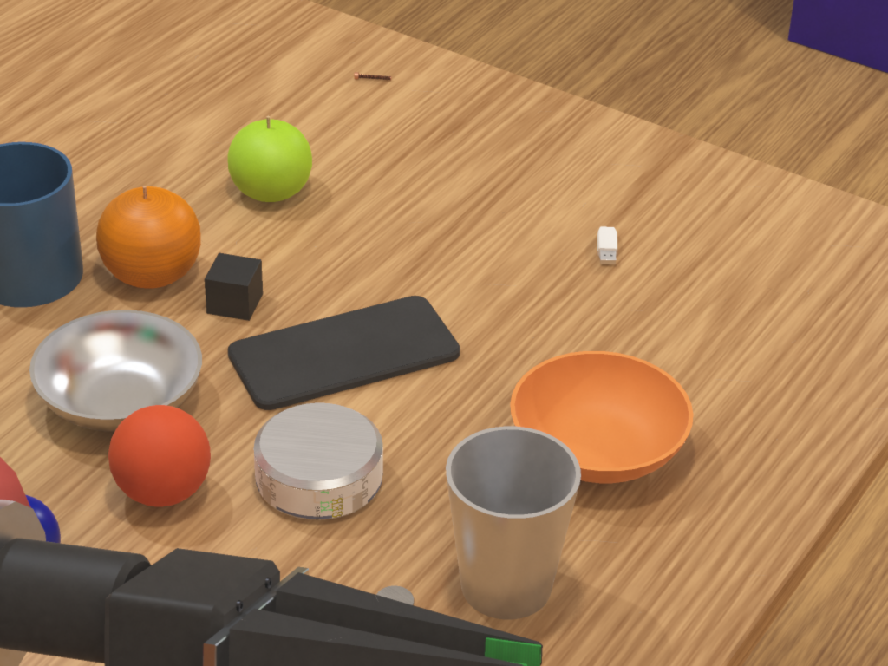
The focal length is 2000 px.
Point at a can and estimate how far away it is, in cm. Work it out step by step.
Location: (318, 461)
Endpoints: (254, 461), (382, 461)
Size in the image = 382 − 254 = 128 px
Physical size ≈ 8.4 cm
Distance from the camera = focal length × physical size / size in the image = 2000 × 8.4 / 128 = 131.2 cm
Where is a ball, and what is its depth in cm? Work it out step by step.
Location: (159, 455)
Endpoints: (108, 455), (210, 455)
Size in the image = 210 − 108 = 102 px
Physical size ≈ 6.5 cm
Distance from the camera = focal length × physical size / size in the image = 2000 × 6.5 / 102 = 127.5 cm
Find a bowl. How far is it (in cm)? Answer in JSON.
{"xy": [606, 412], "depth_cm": 139.2}
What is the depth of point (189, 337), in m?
1.399
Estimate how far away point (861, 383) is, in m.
1.429
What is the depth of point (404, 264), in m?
1.527
